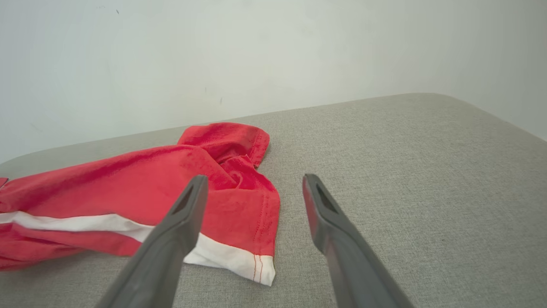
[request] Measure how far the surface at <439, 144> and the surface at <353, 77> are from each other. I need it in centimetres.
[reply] 38.3 cm
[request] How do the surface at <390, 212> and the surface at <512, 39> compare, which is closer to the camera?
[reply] the surface at <390, 212>
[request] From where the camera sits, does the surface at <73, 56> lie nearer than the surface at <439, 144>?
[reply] no
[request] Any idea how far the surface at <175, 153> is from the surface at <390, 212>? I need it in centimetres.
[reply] 22.4 cm
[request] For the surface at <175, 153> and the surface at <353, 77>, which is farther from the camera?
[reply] the surface at <353, 77>
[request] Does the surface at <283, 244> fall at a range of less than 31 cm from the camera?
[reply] yes
